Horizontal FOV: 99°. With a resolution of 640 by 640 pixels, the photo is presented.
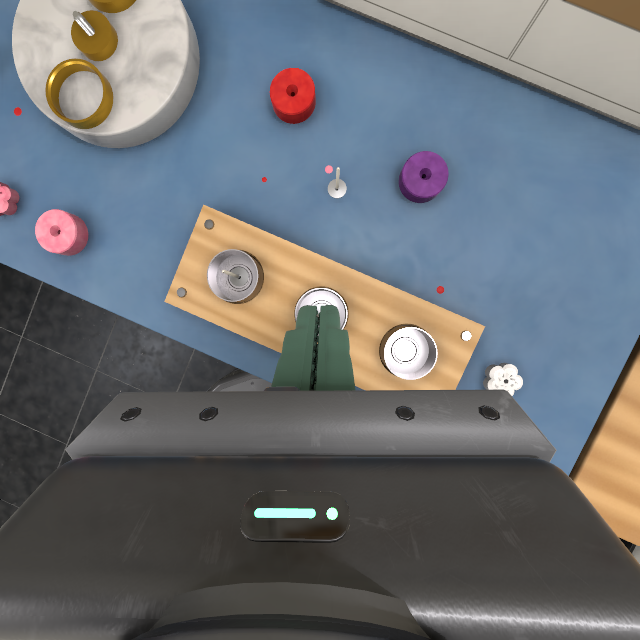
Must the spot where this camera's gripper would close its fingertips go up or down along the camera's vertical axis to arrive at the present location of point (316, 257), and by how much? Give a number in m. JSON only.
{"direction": "up", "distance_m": 0.047}

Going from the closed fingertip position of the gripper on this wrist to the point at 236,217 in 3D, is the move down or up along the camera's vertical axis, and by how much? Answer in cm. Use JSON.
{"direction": "up", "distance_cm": 8.3}

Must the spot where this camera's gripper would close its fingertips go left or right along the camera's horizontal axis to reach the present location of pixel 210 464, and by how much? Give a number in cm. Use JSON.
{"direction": "left", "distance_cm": 2.3}

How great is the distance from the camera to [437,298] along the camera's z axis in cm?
21.7

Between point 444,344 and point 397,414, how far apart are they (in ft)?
0.504

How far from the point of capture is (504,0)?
0.572 ft

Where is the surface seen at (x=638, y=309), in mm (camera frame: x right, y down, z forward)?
(247, -8, 211)

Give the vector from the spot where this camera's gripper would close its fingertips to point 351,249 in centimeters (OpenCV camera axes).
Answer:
(2.6, -5.6, 5.4)

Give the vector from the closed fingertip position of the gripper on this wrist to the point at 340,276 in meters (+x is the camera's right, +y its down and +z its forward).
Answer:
(0.016, -0.033, 0.040)

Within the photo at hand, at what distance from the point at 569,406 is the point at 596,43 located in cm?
25.1

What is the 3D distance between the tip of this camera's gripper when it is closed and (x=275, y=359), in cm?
7.7

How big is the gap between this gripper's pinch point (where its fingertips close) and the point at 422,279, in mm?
103

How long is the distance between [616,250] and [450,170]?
0.142 m

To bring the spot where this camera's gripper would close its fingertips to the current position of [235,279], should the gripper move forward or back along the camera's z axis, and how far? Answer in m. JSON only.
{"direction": "forward", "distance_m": 0.048}

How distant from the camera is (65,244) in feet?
0.704

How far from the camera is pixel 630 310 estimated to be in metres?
0.211

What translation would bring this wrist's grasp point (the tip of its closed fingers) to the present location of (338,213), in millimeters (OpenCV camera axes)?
(15, -85, 53)

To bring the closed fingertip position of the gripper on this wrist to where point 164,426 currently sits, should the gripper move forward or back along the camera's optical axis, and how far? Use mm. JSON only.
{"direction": "back", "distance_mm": 96}

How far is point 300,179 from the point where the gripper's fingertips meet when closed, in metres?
0.125

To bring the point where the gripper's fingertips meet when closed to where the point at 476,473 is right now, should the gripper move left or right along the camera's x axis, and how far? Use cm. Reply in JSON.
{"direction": "right", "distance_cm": 3.1}
